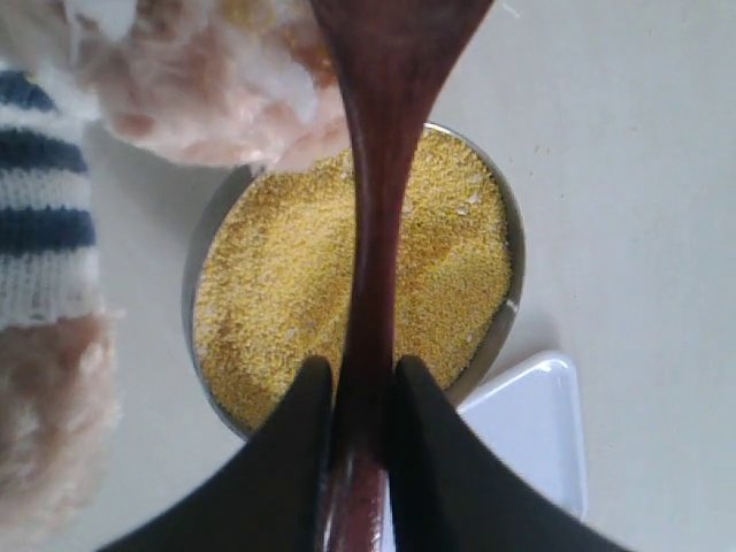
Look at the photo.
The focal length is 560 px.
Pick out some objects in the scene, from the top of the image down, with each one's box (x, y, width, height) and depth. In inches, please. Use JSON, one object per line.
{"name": "striped sock", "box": [0, 70, 102, 261], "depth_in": 4.3}
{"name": "metal bowl", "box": [182, 123, 344, 316], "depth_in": 7.7}
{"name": "yellow grain", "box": [195, 131, 316, 297], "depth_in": 8.5}
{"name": "white plastic tray", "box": [382, 351, 206, 201], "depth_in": 15.9}

